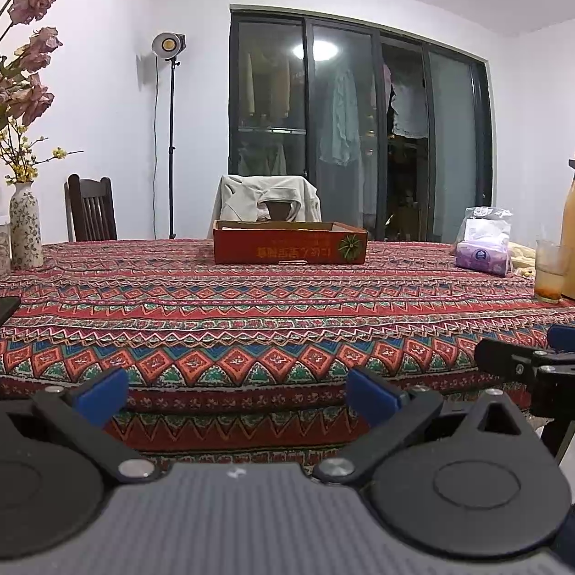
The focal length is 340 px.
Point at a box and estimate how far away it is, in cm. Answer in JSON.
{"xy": [269, 242], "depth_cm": 67.1}
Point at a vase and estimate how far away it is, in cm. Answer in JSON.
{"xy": [23, 205], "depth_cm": 59.9}
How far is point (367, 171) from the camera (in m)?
2.443
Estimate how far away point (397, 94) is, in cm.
269.5
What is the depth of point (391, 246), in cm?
94.4
